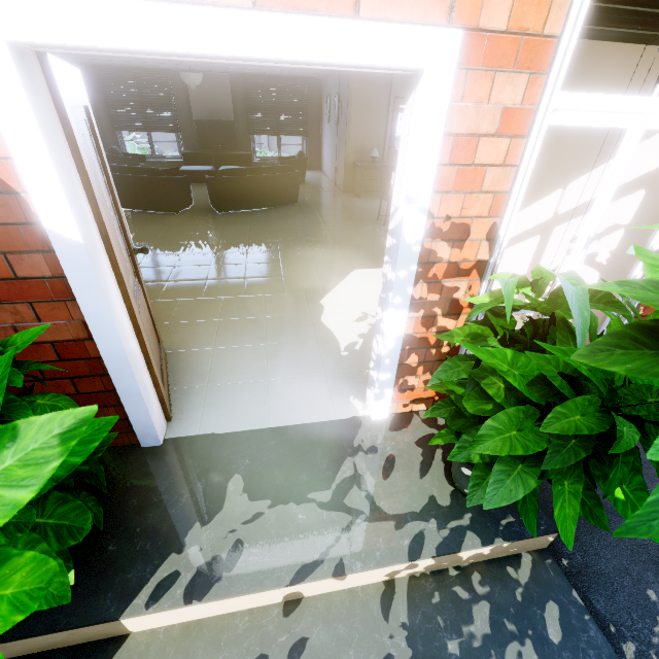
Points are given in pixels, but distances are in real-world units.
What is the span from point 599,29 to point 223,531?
3.11m

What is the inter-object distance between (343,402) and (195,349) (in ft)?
5.04

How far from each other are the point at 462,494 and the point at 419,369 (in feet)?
2.71

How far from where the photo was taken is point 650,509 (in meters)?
0.70

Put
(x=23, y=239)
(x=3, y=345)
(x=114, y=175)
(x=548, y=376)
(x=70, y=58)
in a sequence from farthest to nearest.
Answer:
(x=70, y=58) > (x=114, y=175) > (x=23, y=239) > (x=3, y=345) > (x=548, y=376)

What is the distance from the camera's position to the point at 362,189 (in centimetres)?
873

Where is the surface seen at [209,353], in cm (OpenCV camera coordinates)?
(-113, 23, 311)

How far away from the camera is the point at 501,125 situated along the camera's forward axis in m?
1.55

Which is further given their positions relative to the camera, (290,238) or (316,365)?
(290,238)

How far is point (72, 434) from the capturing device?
26.4 inches

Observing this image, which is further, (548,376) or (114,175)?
(114,175)

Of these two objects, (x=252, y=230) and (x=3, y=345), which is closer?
(x=3, y=345)

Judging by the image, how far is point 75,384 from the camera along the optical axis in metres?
1.92

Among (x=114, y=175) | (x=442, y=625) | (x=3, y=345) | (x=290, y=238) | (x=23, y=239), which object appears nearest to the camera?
(x=3, y=345)

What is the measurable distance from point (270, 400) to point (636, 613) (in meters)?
2.57

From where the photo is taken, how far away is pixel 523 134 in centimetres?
159

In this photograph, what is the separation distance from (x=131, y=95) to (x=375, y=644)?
552 inches

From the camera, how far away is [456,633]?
1650 mm

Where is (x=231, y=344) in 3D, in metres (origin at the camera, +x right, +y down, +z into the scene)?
(-0.97, 0.15, 3.24)

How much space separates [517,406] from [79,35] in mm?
2051

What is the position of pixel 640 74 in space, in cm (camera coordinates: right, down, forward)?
(235, -192, 249)

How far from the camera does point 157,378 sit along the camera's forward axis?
7.25 ft

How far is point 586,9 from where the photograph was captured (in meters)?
1.40
